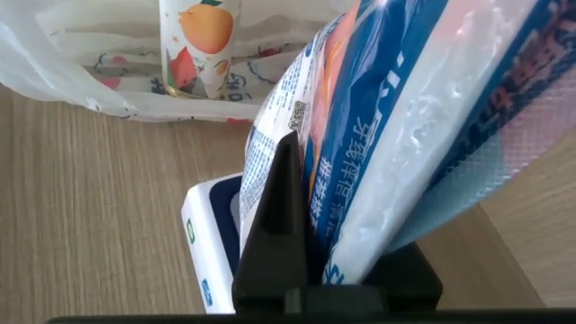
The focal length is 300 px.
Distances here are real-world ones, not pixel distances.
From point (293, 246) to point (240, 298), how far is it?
1.8 centimetres

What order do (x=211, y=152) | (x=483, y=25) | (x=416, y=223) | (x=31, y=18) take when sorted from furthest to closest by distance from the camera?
(x=211, y=152) → (x=31, y=18) → (x=416, y=223) → (x=483, y=25)

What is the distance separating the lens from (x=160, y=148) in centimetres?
27.3

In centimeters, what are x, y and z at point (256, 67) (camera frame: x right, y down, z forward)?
(-3.9, -11.4, 35.8)

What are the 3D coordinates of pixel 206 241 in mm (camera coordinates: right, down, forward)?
(-55, 55, 199)

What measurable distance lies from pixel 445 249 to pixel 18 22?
0.435 meters

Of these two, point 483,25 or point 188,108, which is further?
point 188,108

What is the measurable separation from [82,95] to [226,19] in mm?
121

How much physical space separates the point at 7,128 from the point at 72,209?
3.52 inches

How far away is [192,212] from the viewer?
214mm

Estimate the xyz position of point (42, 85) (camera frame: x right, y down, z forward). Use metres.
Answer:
(-0.196, -0.060, 0.232)

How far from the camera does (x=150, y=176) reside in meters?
0.257

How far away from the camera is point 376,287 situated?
0.204ft

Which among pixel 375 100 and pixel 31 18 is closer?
pixel 375 100

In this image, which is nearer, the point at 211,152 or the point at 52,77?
the point at 52,77

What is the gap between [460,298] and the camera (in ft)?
1.010

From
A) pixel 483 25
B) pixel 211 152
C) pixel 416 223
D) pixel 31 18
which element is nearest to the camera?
pixel 483 25

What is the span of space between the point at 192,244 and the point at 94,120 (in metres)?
0.149

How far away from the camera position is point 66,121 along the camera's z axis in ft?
0.834

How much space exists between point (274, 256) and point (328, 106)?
0.043m

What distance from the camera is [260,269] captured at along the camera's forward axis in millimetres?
70

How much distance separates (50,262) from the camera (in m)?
0.203

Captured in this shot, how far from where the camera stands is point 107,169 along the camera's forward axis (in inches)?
9.72
